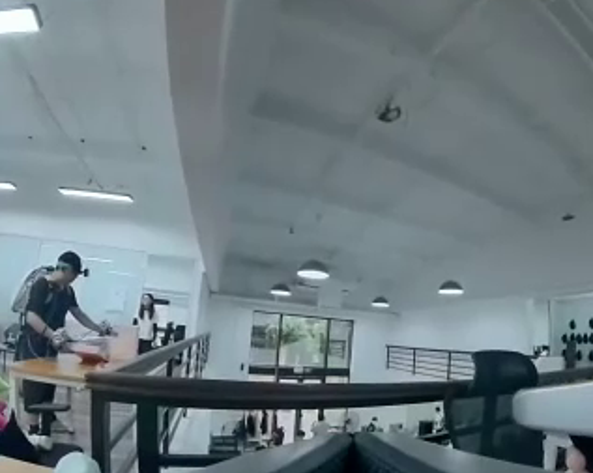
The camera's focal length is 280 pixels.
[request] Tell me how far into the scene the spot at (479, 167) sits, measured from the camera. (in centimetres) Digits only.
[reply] 348
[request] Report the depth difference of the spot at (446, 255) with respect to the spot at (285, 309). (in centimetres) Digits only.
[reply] -102
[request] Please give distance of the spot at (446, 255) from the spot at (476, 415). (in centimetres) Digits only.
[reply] 607
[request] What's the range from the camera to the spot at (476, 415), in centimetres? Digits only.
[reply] 75
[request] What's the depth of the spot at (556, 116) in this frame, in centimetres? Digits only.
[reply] 234
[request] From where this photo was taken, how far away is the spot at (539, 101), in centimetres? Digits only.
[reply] 227
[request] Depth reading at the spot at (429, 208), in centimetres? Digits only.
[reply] 466
